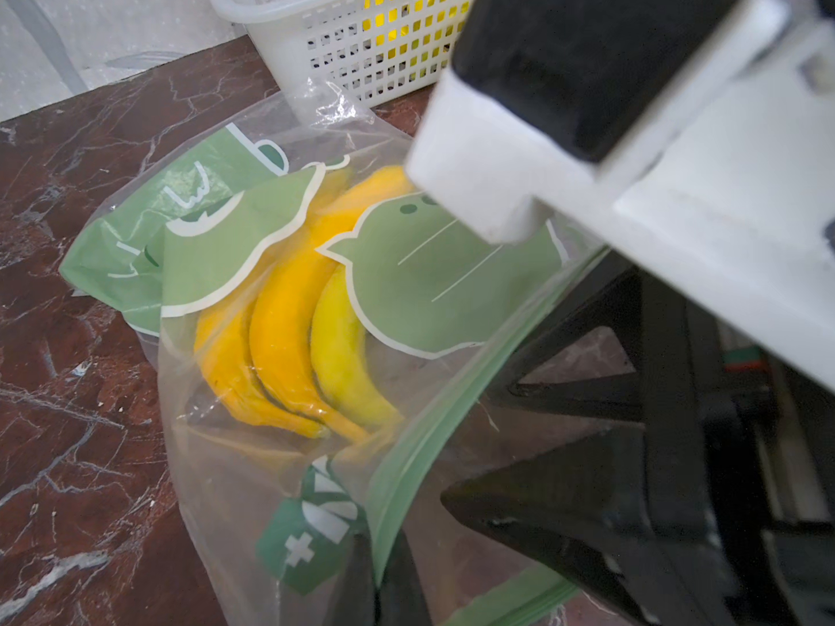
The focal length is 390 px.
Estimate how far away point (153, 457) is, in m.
0.22
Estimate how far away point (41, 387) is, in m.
0.25
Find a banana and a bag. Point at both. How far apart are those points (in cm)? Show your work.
Banana: at (344, 380), depth ≈ 19.1 cm
Bag: at (348, 315), depth ≈ 19.4 cm
Offset across the image ≈ 3.0 cm
Depth offset = 19.4 − 19.1 = 0.3 cm
Straight-line distance = √(offset across the image² + depth offset²) = √(3.0² + 0.3²) = 3.0 cm
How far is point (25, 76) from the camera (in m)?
0.44
